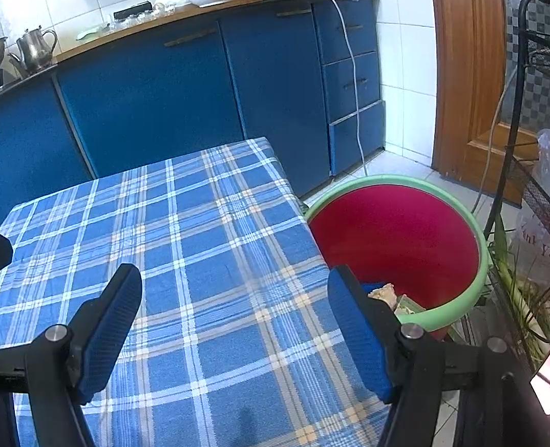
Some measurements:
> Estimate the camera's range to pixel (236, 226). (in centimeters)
37 cm
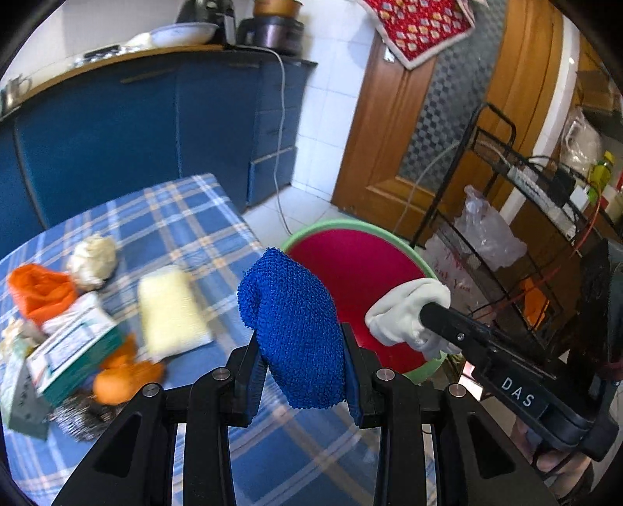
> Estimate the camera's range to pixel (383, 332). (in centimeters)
17 cm
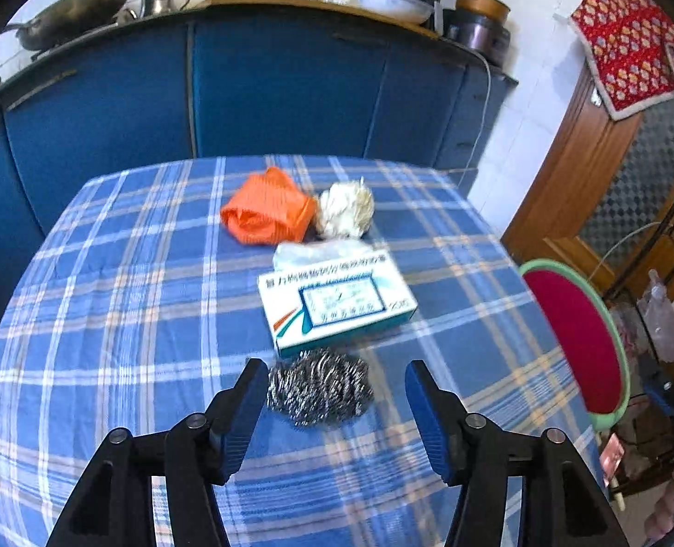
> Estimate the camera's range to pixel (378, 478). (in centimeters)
13 cm
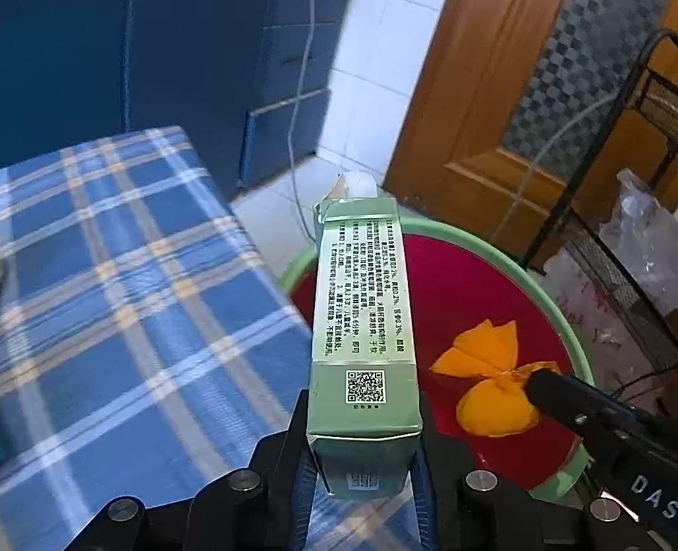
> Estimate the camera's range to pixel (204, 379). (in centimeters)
18 cm
